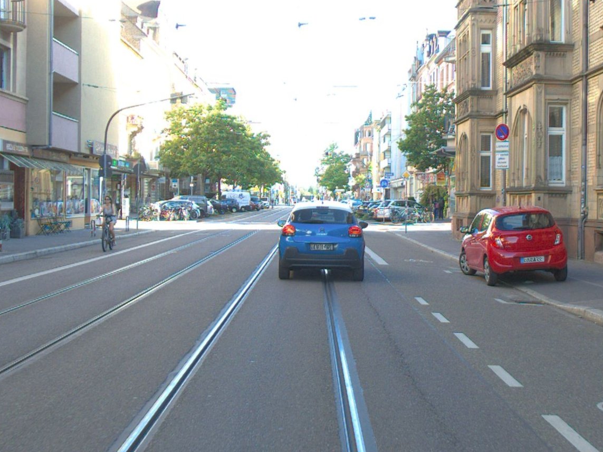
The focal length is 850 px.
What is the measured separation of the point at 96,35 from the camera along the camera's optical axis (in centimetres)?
3971

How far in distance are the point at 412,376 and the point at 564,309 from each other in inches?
258

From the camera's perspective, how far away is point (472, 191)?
31.9m

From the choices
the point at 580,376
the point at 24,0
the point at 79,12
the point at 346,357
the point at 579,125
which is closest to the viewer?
the point at 580,376

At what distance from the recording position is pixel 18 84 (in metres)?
32.1

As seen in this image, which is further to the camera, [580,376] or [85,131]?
[85,131]

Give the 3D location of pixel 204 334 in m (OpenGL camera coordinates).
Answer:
(-1.10, -1.18, -9.87)

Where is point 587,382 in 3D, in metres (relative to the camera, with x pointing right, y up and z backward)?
(2.51, -1.32, -7.42)

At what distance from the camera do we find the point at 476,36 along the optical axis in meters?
31.8

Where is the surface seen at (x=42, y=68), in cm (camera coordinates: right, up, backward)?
(-980, 572, -3267)

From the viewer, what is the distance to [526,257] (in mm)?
16334

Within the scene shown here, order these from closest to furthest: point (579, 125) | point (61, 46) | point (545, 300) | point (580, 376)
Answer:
point (580, 376) < point (545, 300) < point (579, 125) < point (61, 46)

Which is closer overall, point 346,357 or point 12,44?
point 346,357

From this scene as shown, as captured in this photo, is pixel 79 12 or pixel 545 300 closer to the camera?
pixel 545 300

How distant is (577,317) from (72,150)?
28.3 metres

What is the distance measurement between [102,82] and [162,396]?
3596cm

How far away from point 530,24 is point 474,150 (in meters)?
8.91

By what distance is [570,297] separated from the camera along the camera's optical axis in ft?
47.1

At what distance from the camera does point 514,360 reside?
330 inches

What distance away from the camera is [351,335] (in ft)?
32.4

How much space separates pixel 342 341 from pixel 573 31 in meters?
15.8

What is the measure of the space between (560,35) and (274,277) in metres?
11.4

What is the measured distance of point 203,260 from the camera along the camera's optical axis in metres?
21.7
